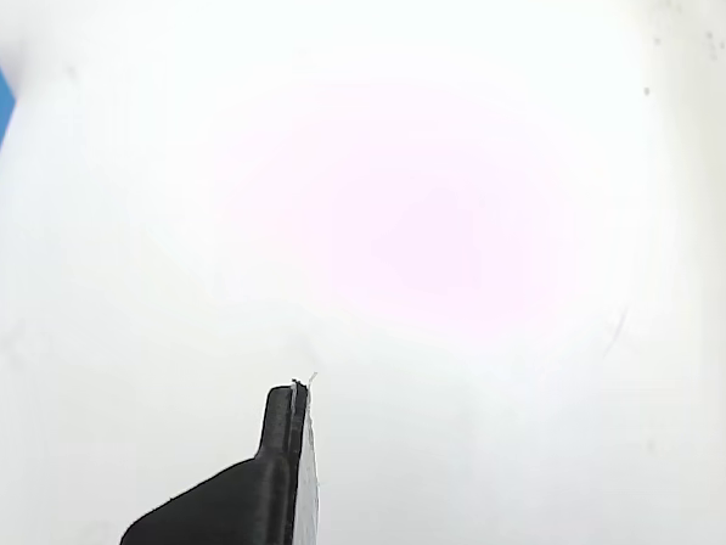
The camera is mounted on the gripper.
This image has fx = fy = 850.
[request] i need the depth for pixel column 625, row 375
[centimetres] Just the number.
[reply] 25.8
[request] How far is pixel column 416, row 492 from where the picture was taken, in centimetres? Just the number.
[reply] 24.3
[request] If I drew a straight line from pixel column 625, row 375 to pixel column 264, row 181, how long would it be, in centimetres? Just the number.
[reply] 13.8
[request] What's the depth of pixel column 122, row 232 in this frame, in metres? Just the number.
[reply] 0.279
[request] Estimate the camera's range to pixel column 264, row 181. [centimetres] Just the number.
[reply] 28.7
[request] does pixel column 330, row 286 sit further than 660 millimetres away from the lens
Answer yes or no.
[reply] No.
